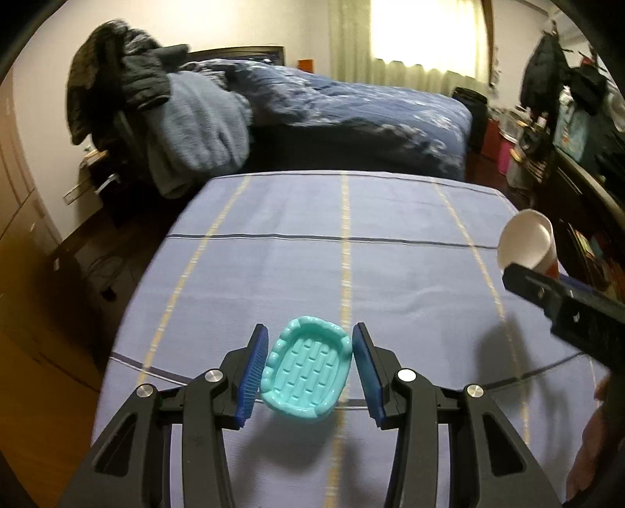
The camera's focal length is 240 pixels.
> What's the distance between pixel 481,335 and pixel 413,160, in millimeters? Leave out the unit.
474
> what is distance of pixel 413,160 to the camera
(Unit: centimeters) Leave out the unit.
49.6
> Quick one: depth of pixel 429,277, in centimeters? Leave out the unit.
21.2
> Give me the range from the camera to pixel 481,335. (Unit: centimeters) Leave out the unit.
16.3
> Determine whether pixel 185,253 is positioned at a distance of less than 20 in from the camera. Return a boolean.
true
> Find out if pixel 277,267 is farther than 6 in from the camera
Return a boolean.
true
